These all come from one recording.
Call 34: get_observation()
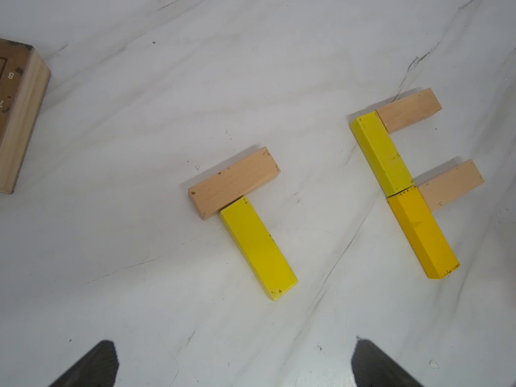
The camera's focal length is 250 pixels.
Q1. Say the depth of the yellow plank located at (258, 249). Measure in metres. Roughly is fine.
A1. 0.23 m

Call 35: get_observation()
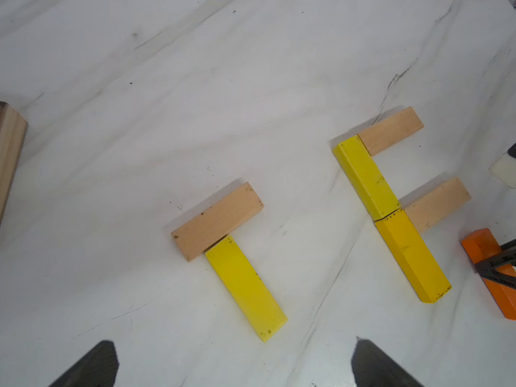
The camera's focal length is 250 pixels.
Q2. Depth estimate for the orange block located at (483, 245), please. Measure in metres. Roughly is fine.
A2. 0.27 m

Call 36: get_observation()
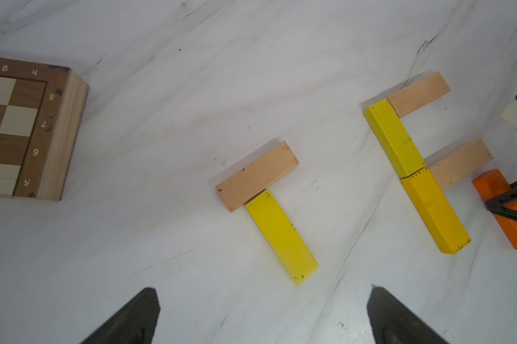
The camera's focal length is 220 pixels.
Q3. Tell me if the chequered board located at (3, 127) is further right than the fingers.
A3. No

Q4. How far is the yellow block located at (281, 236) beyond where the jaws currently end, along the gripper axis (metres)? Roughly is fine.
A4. 0.11 m

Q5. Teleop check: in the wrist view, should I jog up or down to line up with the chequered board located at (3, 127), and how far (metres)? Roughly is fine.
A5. 0.04 m up

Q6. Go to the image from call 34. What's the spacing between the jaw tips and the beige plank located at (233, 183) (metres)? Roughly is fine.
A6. 0.16 m

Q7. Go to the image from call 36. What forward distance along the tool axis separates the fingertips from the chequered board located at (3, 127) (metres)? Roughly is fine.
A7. 0.13 m

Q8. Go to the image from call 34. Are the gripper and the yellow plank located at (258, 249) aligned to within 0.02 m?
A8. No

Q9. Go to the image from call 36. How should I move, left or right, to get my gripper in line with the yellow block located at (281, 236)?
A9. Right

